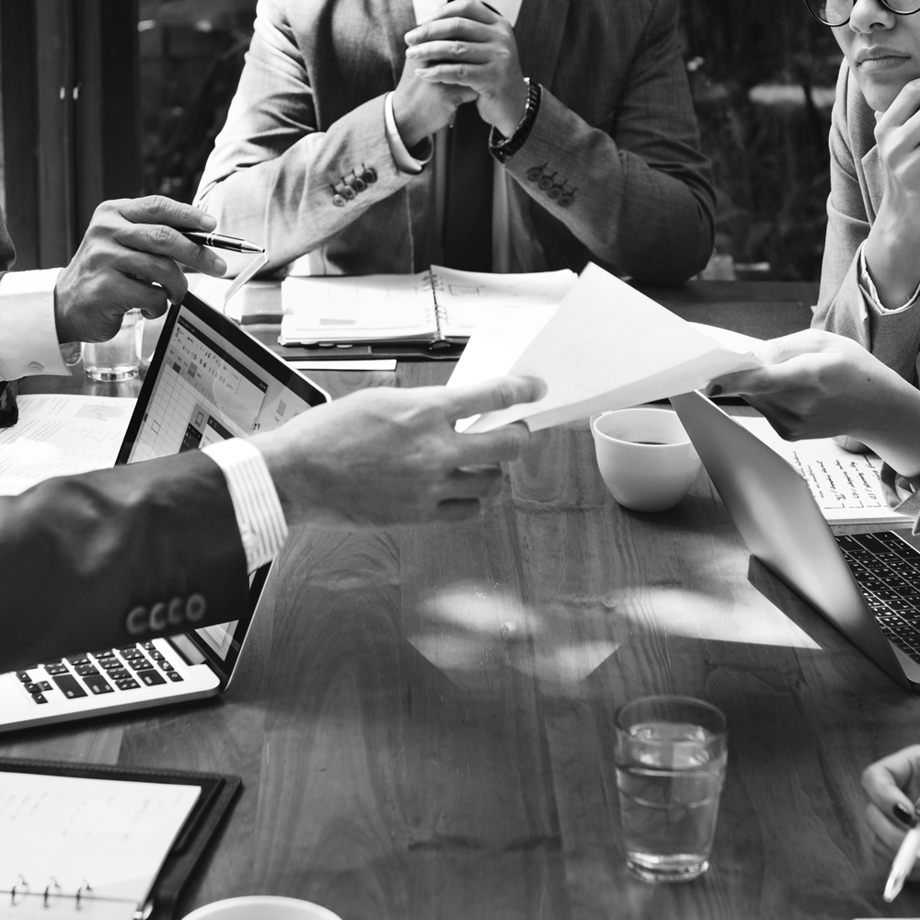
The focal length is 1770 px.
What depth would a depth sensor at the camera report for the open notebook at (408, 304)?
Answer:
The open notebook at (408, 304) sits 7.0 feet from the camera.
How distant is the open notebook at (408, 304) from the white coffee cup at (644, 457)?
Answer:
The direct distance between the white coffee cup at (644, 457) and the open notebook at (408, 304) works out to 2.2 feet.
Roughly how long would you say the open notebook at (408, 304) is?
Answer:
The overall length of the open notebook at (408, 304) works out to 1.1 feet.
